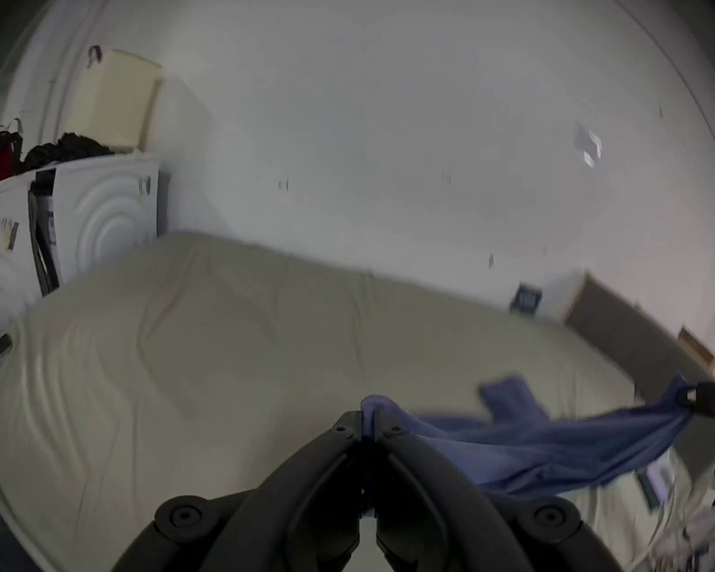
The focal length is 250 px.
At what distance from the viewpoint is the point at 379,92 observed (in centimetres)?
83.6

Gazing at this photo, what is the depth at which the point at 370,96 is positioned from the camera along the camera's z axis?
0.845 meters

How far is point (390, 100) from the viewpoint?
2.785ft

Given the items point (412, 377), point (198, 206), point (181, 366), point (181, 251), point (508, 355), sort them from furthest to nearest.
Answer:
point (198, 206) → point (181, 251) → point (508, 355) → point (412, 377) → point (181, 366)

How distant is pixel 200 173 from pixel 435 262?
3.844 feet

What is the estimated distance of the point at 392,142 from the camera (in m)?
0.917

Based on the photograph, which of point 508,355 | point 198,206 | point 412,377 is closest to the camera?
point 412,377

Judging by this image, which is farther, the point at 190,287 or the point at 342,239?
the point at 342,239

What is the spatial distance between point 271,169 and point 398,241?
0.629 m

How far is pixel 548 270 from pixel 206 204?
1729mm

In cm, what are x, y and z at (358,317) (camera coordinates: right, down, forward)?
(0.2, 8.5, 67.0)

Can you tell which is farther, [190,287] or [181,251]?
[181,251]

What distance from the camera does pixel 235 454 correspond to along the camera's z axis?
0.259 metres

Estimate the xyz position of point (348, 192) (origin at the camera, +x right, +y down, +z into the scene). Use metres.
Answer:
(-0.039, -0.385, 1.002)

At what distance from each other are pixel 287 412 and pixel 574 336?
4.400ft

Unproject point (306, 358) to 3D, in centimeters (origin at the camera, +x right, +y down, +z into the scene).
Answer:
(-10.0, 13.9, 47.1)

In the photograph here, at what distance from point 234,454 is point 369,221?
94.9cm

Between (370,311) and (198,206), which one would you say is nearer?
(370,311)

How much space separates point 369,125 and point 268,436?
3.461 feet

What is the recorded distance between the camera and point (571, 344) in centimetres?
85.9

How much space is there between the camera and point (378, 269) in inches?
44.07

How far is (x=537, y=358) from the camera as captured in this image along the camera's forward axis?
26.98 inches

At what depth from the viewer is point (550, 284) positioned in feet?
3.624
